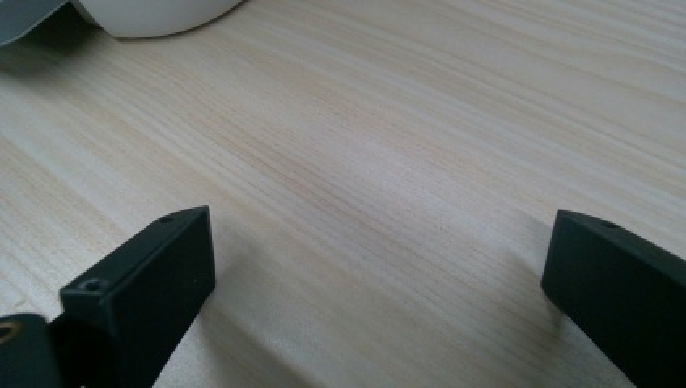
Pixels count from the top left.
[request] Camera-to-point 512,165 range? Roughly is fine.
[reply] 5 inches
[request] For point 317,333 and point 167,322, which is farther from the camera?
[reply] Point 317,333
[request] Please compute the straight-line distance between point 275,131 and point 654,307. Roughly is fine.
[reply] 4 inches
